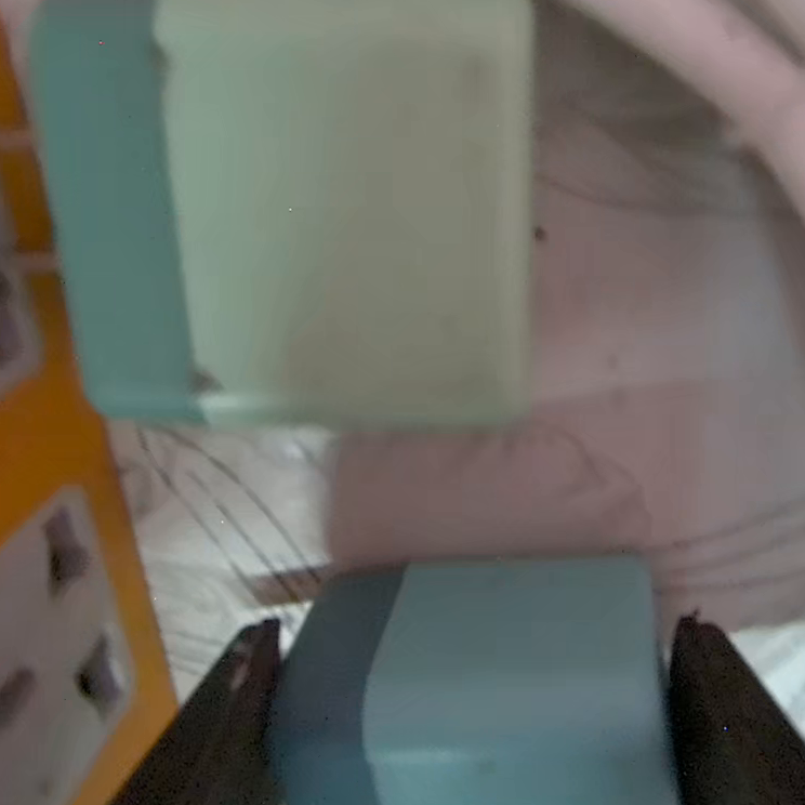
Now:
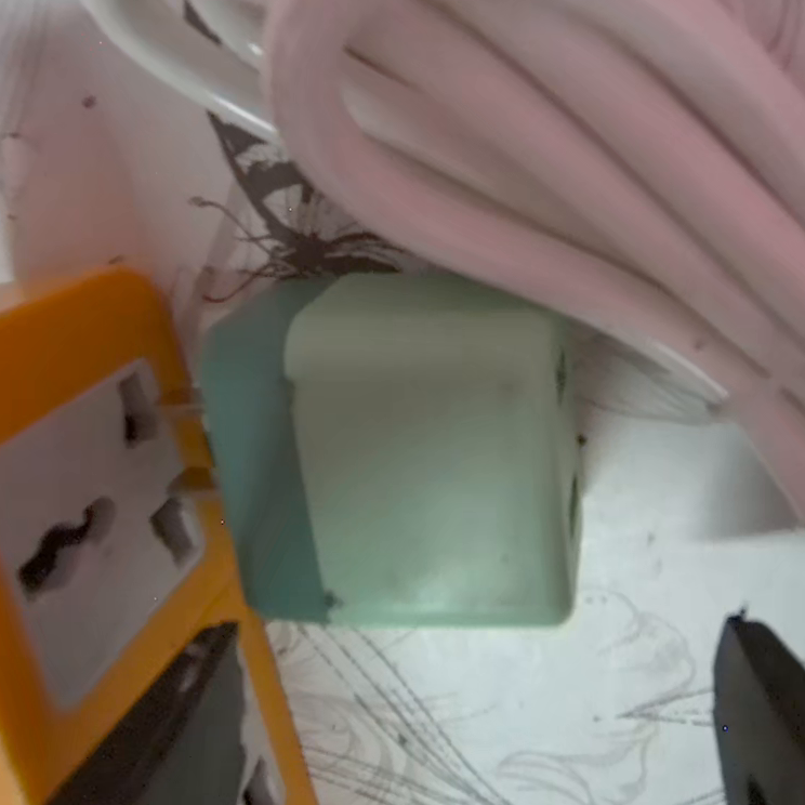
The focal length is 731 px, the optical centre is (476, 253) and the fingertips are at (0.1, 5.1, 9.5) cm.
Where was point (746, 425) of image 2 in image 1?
[768, 151]
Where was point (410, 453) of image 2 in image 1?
[330, 168]
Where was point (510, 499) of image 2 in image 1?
[464, 233]
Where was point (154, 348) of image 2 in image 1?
out of view
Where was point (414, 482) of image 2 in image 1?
[334, 209]
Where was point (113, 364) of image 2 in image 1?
out of view
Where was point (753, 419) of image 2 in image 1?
[785, 128]
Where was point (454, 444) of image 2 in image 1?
[394, 154]
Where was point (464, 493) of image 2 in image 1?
[402, 224]
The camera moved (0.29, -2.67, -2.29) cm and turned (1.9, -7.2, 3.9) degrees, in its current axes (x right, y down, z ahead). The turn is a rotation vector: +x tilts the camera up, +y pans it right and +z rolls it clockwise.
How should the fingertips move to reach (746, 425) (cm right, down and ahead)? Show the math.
Same point in image 1: (768, 151)
Lens distortion: small
Without the rotation = (768, 151) rotated by (-1.9, 7.2, -3.9) degrees = (872, 146)
Disparity in y = 146 - 425 = -279 px
Pixels from centre = 146 - 253 = -107 px
Depth = (focal length * move down - pixels from centre * move ahead) / disparity = (731 * (-2.67) - (-107) * (-2.29)) / (-279) = (-1951.77 - 245.03) / (-279) = -2196.8 / (-279) = 7.9 cm
Right of the camera ~ 2.9 cm
Down from the camera ~ 1.7 cm
Offset = (right, down, depth) - fingertips = (2.9, 1.7, 7.9) - (0.1, 5.1, 9.5) = (2.8, -3.4, -1.6) cm
If I closed now, would that point be between the fingertips? no
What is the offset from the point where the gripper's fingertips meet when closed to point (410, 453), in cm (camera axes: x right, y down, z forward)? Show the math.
Same point in image 1: (330, 168)
Lens distortion: small
Without the rotation = (330, 168) rotated by (-1.9, 7.2, -3.9) degrees = (419, 201)
Disparity in y = 201 - 453 = -252 px
Pixels from centre = 201 - 253 = -52 px
Depth = (focal length * move down - pixels from centre * move ahead) / disparity = (731 * (-2.67) - (-52) * (-2.29)) / (-252) = (-1951.77 - 119.08) / (-252) = -2070.85 / (-252) = 8.2 cm
Right of the camera ~ -0.7 cm
Down from the camera ~ 2.1 cm
Offset = (right, down, depth) - fingertips = (-0.7, 2.1, 8.2) - (0.1, 5.1, 9.5) = (-0.8, -3.0, -1.3) cm
If I closed now, would that point be between the fingertips? no
